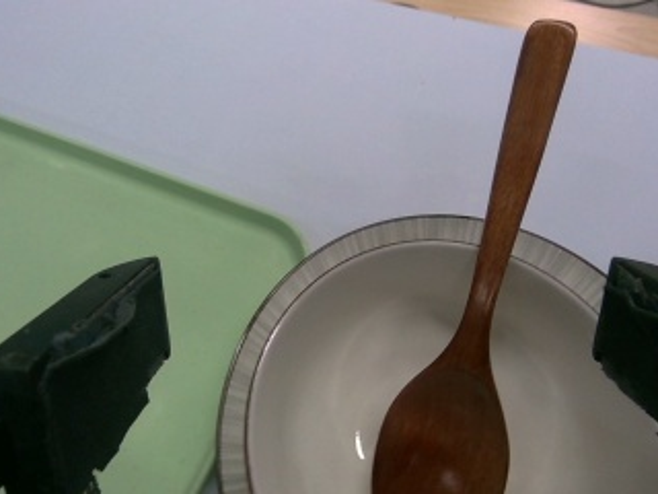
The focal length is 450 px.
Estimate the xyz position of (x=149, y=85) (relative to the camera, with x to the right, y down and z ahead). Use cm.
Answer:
(-12.9, -11.6, 32.3)

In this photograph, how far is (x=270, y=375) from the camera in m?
0.171

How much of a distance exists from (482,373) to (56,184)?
25.8 cm

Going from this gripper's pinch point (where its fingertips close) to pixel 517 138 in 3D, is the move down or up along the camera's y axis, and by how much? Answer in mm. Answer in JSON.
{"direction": "up", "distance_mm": 43}

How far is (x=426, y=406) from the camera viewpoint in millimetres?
144

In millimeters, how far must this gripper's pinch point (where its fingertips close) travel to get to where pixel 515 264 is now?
61

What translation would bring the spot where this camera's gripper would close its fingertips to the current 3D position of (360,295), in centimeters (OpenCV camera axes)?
(0.0, 0.9, 4.8)

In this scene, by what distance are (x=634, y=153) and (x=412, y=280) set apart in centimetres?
21.1

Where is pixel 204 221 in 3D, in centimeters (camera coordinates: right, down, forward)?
(-6.9, -1.4, 25.0)

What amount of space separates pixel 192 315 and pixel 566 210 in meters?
0.213

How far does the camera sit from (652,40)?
389 millimetres

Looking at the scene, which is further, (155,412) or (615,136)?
(615,136)

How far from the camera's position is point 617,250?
238mm

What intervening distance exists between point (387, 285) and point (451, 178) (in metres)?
0.130

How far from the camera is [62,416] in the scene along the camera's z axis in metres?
0.061

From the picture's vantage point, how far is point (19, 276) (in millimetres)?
234

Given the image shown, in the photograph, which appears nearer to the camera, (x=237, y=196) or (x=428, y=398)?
(x=428, y=398)

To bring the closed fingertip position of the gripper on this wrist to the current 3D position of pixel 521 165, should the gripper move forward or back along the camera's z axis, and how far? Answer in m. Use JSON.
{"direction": "forward", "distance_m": 0.027}

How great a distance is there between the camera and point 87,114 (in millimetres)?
307

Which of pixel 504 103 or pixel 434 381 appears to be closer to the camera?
pixel 434 381

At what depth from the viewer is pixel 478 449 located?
137mm

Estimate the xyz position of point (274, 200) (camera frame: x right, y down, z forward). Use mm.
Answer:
(-31, -27, 261)

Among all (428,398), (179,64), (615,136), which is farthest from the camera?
(179,64)

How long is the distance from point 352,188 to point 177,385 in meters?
0.142

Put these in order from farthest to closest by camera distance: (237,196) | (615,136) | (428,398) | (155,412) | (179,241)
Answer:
(615,136)
(237,196)
(179,241)
(155,412)
(428,398)

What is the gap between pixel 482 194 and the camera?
0.260 meters

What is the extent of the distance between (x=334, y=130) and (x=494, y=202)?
0.167 meters
